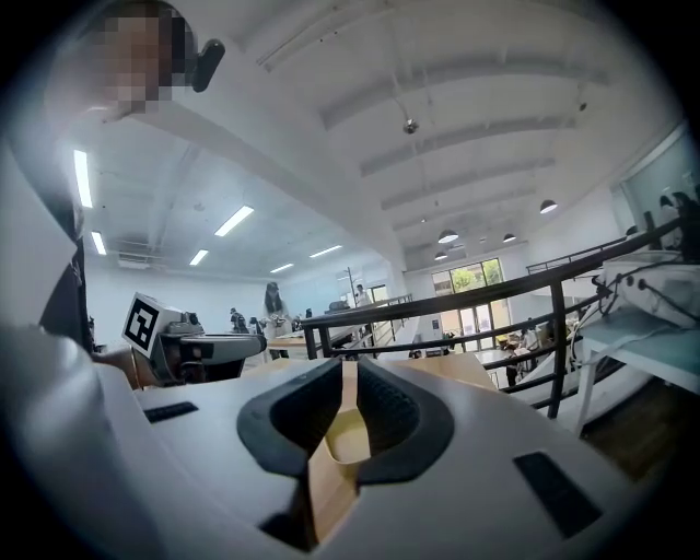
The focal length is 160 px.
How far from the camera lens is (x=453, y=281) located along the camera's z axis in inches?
220.89

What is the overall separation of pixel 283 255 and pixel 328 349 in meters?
5.659

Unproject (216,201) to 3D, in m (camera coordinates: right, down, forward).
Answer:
(-2.760, -1.599, 2.731)

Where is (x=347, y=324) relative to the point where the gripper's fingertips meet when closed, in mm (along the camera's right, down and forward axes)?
(1, 228, 880)

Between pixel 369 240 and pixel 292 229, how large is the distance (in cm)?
260.8

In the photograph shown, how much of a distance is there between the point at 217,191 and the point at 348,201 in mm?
2626

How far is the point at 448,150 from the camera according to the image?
2.619 metres

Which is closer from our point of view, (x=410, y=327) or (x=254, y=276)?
(x=410, y=327)

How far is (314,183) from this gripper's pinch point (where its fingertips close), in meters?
1.798

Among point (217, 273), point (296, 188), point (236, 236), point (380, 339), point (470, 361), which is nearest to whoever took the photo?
point (470, 361)

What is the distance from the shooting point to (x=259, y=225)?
13.149 ft

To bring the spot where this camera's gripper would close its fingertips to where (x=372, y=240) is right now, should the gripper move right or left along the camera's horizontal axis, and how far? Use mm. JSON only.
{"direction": "right", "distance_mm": 501}

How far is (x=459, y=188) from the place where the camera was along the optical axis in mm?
3569

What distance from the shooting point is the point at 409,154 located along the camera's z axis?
2.747 metres

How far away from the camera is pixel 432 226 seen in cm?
509.1

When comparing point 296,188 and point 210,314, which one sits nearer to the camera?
point 296,188

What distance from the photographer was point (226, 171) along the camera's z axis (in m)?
2.198

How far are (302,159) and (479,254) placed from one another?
6657 mm

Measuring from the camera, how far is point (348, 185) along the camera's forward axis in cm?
258.5

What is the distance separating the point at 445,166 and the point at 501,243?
4.098 metres

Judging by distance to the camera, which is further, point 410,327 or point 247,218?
point 410,327

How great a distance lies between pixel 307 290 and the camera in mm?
6174

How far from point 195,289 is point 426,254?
816.5 centimetres

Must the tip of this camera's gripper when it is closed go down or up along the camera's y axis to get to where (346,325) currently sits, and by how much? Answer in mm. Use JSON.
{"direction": "down", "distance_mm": 237}

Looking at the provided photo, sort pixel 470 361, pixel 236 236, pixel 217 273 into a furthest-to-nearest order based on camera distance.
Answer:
pixel 217 273 > pixel 236 236 > pixel 470 361

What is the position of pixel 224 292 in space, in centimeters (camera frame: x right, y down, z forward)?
(-420.7, 49.0, 487.3)

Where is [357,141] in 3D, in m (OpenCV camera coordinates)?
(0.158, -2.424, 2.442)
